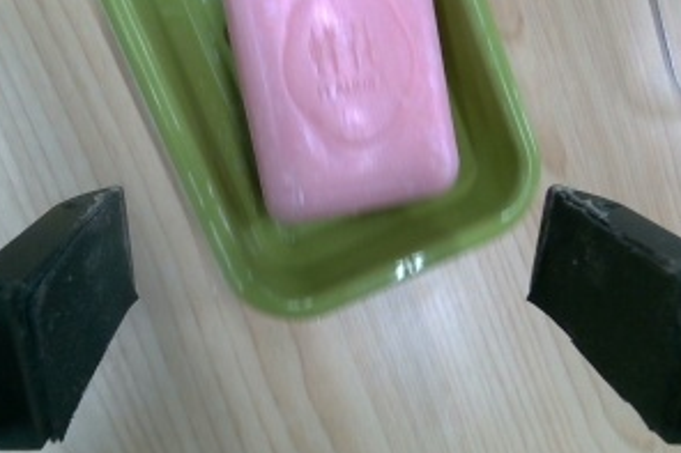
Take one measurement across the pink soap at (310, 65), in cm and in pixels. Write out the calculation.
Real span ≈ 4.7 cm
Endpoints: (240, 77), (438, 45)
Span in the image = √((438 - 240)² + (77 - 45)²) = 201 px
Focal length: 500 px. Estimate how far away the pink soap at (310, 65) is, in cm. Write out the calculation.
Distance from the camera = focal length · real span / span in the image = 500 · 4.7 / 201 = 11.7 cm
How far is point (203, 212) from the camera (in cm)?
12.3
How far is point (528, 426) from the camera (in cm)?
18.0
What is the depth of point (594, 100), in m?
0.17
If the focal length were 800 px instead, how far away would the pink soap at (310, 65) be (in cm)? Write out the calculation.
Distance from the camera = focal length · real span / span in the image = 800 · 4.7 / 201 = 18.7 cm
